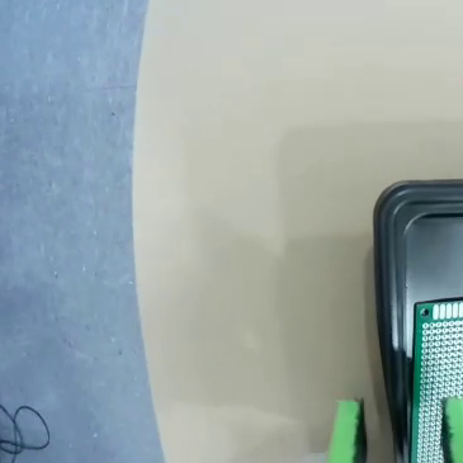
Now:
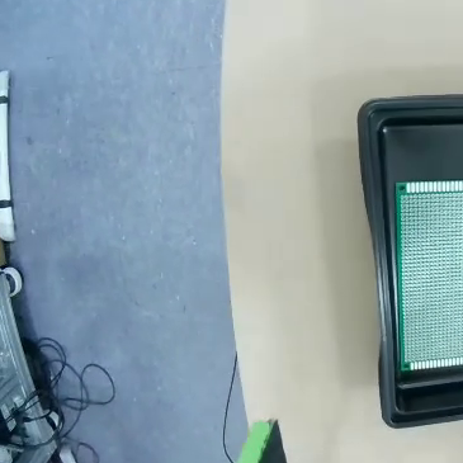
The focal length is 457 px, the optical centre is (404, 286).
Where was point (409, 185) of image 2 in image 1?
[436, 309]
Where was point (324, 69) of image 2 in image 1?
[304, 112]
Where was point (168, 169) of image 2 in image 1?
[103, 198]
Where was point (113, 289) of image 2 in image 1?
[45, 328]
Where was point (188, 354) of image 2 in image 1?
[125, 401]
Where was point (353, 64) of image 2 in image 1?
[354, 105]
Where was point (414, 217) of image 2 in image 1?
[440, 354]
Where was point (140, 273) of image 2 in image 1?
[73, 312]
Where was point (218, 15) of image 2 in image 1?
hidden
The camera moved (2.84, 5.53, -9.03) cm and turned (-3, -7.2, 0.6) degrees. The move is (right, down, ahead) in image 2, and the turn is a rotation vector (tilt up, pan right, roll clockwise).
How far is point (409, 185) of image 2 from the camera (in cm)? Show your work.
In image 1: (436, 309)
Lens distortion: small
With the camera's turn undone = (436, 309) rotated by (3, 7.2, -0.6) degrees = (495, 285)
Parallax in y = 285 - 185 = 100 px
Pixels from centre = 285 - 286 = -1 px
Depth = (focal length * move down - pixels from centre * move ahead) / parallax = (457 * 5.53 - (-1) * (-9.03)) / 100 = (2527.21 - 9.03) / 100 = 2518.18 / 100 = 25.2 cm
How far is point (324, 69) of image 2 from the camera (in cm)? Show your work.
In image 1: (304, 112)
Lens distortion: too large to triangulate
Depth ~ 22.5 cm
